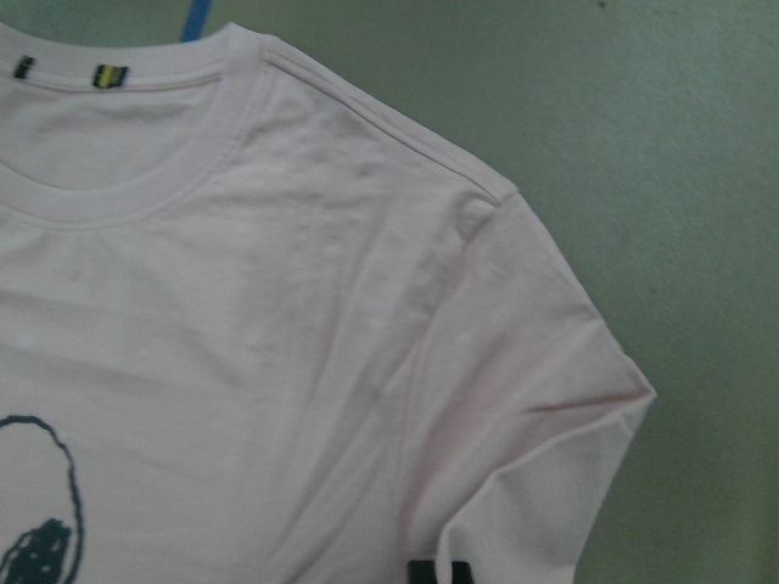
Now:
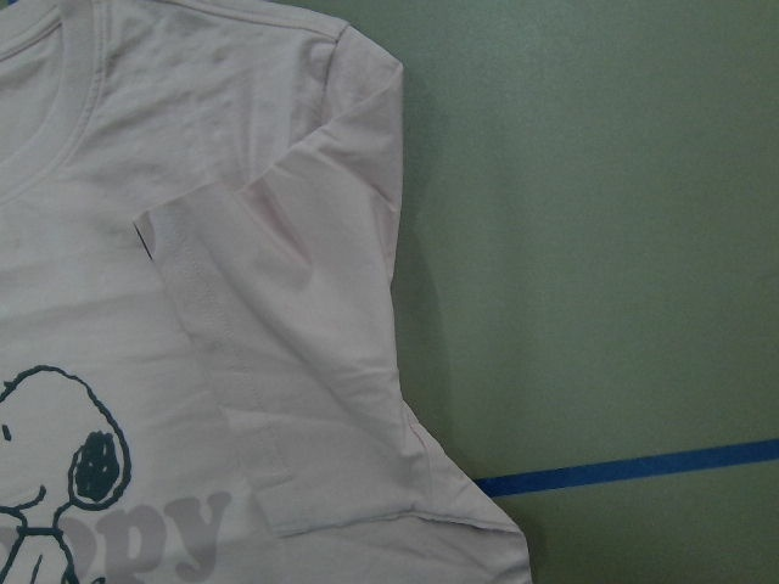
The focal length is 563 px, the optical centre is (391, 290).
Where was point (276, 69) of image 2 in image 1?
[421, 208]
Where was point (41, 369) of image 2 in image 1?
[35, 421]
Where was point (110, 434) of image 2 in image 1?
[69, 530]
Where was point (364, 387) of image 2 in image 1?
out of view
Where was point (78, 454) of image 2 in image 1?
[26, 536]
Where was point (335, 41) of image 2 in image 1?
[496, 204]
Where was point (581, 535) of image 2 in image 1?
out of view
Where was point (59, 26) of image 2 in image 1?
[217, 80]
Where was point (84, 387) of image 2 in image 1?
[68, 462]
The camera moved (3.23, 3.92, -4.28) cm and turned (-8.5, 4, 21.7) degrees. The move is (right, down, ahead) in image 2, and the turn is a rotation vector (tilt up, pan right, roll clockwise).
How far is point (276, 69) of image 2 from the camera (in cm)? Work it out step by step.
Match in image 1: (421, 208)
Lens distortion: small
Without the rotation = (421, 208) rotated by (8.5, -4, -21.7) degrees = (333, 124)
Shift in x = 333 - 276 = 57 px
Pixels from centre = 333 - 391 = -58 px
Depth = (focal length * move right - pixels from centre * move ahead) / shift = (563 * 3.23 - (-58) * (-4.28)) / 57 = (1818.49 - 248.24) / 57 = 1570.25 / 57 = 27.5 cm
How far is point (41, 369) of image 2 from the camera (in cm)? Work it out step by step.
Match in image 1: (35, 421)
Lens distortion: small
Without the rotation = (35, 421) rotated by (8.5, -4, -21.7) degrees = (54, 470)
Shift in y = 470 - 369 = 101 px
Pixels from centre = 470 - 290 = 180 px
Depth = (focal length * move down - pixels from centre * move ahead) / shift = (563 * 3.92 - 180 * (-4.28)) / 101 = (2206.96 - (-770.4)) / 101 = 2977.36 / 101 = 29.5 cm
